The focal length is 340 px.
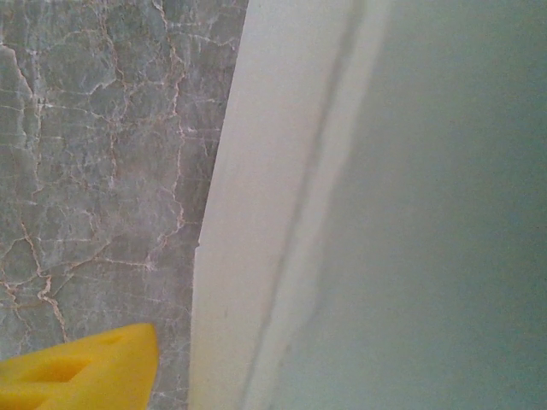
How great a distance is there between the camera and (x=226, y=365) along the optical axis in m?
0.165

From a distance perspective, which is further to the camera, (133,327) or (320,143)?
(320,143)

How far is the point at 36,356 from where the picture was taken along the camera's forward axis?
71 millimetres

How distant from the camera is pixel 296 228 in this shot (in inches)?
5.61

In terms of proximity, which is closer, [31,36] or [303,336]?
[31,36]

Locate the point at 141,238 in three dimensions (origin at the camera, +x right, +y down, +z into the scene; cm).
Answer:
(-5.6, 1.4, 14.6)

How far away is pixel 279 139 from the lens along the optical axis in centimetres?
13.4

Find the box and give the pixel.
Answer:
[427, 214]

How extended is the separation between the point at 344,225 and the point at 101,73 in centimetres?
11.1

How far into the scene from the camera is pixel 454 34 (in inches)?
4.63

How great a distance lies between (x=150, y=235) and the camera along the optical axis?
5.72 inches

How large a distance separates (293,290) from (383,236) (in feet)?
0.149

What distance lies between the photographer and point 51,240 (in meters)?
0.147

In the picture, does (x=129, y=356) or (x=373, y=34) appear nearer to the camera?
(x=129, y=356)

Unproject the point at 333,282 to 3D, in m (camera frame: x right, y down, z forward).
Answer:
(0.028, 0.033, 0.144)

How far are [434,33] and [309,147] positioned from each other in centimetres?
5.9

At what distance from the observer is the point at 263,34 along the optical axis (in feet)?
0.400

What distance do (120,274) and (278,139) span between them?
9.3 centimetres
